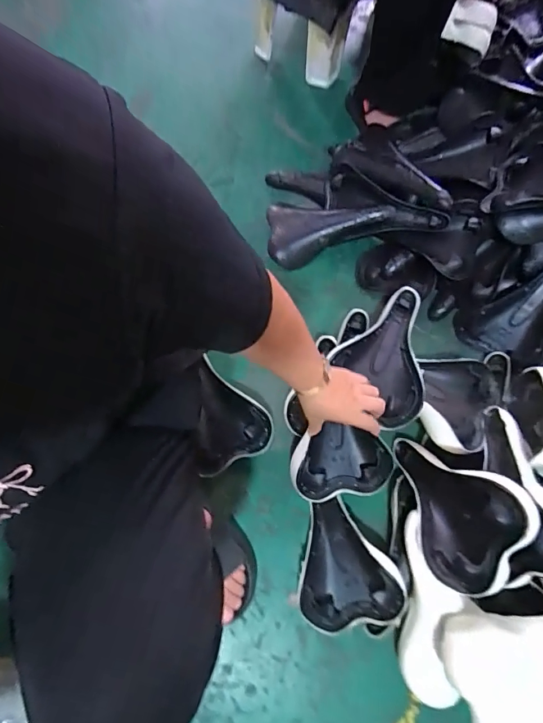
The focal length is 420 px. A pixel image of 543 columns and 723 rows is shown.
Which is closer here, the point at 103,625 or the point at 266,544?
the point at 103,625

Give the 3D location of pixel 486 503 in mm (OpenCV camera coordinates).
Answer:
(277, 183, 540)

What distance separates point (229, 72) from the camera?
3.875 feet

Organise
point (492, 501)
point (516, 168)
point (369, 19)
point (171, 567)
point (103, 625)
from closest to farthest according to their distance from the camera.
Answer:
1. point (103, 625)
2. point (171, 567)
3. point (492, 501)
4. point (516, 168)
5. point (369, 19)

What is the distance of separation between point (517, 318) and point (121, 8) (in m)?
1.288

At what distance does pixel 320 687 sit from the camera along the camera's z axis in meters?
0.658

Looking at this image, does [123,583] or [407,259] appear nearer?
[123,583]

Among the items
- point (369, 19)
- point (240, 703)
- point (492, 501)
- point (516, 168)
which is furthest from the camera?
point (369, 19)

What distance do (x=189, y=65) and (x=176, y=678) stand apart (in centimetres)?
148.6

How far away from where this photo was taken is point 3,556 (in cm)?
69.7

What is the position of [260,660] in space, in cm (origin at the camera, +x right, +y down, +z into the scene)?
(-1.7, 47.4, 66.2)

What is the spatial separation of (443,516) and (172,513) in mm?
431

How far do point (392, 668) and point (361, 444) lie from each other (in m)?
0.354

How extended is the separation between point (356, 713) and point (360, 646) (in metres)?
0.088

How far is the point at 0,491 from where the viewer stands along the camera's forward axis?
259 mm

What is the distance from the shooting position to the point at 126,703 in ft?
0.960

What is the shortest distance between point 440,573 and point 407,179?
0.678m

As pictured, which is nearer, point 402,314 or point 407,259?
point 402,314

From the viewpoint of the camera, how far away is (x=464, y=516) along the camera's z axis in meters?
0.585

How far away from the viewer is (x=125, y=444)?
0.375 m

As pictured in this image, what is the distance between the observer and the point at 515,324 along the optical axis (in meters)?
0.781

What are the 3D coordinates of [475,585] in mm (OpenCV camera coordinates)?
(262, 287, 536)

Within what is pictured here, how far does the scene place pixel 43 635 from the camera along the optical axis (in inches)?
12.05
